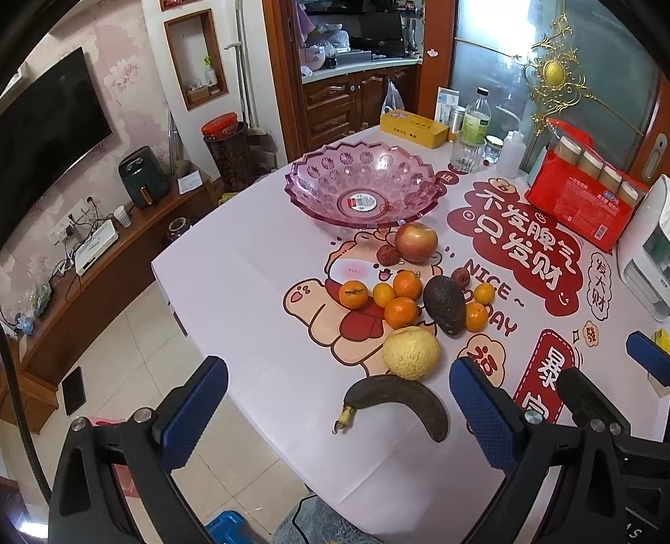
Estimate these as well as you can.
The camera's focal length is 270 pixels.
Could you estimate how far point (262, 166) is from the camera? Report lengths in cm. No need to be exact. Around 156 cm
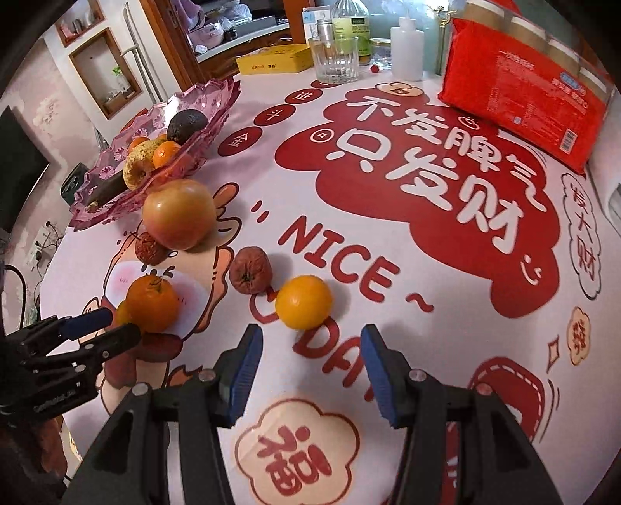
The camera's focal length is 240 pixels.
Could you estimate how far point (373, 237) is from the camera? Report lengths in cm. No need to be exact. Around 17 cm
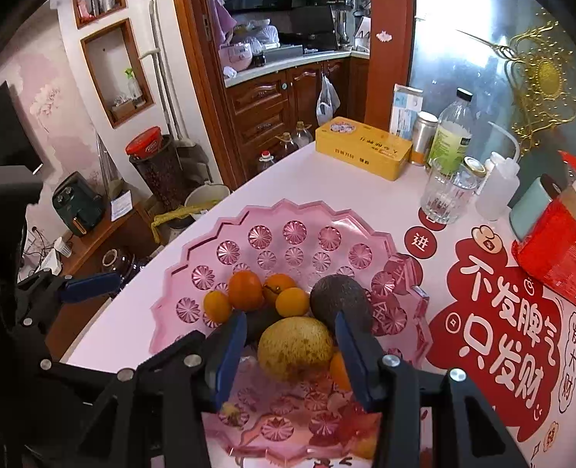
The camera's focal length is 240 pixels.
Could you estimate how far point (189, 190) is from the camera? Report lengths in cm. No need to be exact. Around 131 cm
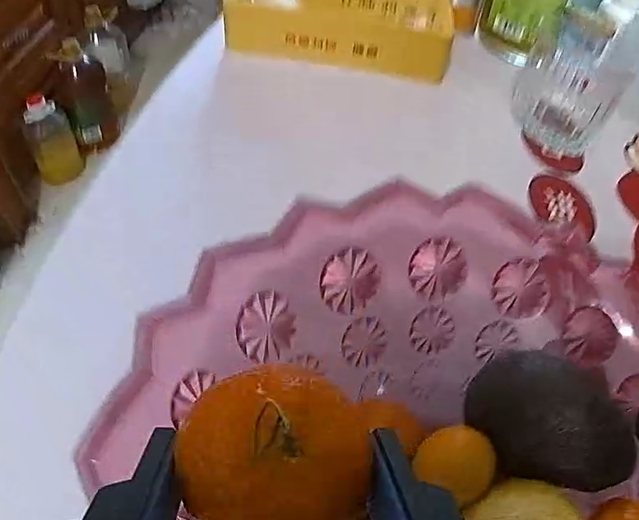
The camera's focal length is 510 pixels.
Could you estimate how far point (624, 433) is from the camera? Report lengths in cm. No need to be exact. Around 17 cm
